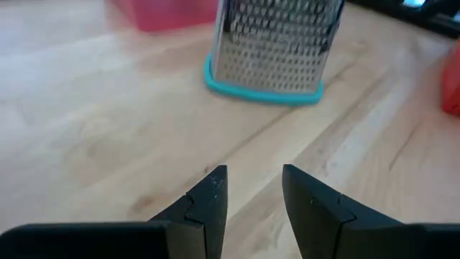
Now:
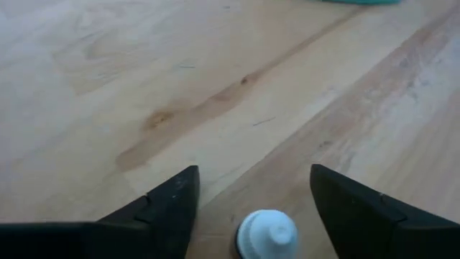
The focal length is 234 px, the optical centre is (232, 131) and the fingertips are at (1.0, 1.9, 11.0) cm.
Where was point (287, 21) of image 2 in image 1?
[237, 122]
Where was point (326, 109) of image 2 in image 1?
[266, 188]
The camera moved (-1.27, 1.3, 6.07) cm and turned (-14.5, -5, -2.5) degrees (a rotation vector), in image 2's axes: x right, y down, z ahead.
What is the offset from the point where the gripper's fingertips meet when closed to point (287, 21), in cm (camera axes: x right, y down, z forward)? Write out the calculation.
Match in image 1: (237, 122)
Lens distortion: small
Corrected for the turn = (237, 122) rotated by (14.5, 5, 2.5) degrees = (260, 61)
Shift in y = 61 - 21 = 40 px
Pixels from centre = 61 - 131 = -70 px
Depth = (focal length * move down - pixels from centre * move ahead) / shift = (234 * 1.3 - (-70) * 6.07) / 40 = (304.2 - (-424.9)) / 40 = 729.1 / 40 = 18.2 cm
Right of the camera = (x - centre x) * depth / focal length = (287 - 232) * 18.2 / 234 = 4.3 cm
Down from the camera = (y - centre y) * depth / focal length = (21 - 131) * 18.2 / 234 = -8.6 cm
Offset = (right, down, depth) - fingertips = (4.3, -8.6, 18.2) - (1.0, 1.9, 11.0) = (3.3, -10.5, 7.2) cm
Would closing now pinch that exact spot? no
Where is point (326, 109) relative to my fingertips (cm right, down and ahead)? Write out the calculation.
Match in image 1: (266, 188)
Lens distortion: small
Corrected for the turn = (266, 188) rotated by (14.5, 5, 2.5) degrees = (285, 130)
Shift in x = 285 - 326 = -41 px
Pixels from centre = 285 - 232 = 53 px
Depth = (focal length * move right - pixels from centre * move ahead) / shift = (234 * (-1.27) - 53 * 6.07) / (-41) = (-297.18 - 321.71) / (-41) = -618.89 / (-41) = 15.1 cm
Right of the camera = (x - centre x) * depth / focal length = (326 - 232) * 15.1 / 234 = 6.1 cm
Down from the camera = (y - centre y) * depth / focal length = (109 - 131) * 15.1 / 234 = -1.4 cm
Offset = (right, down, depth) - fingertips = (6.1, -1.4, 15.1) - (1.0, 1.9, 11.0) = (5.1, -3.3, 4.1) cm
Would closing now pinch that exact spot? no
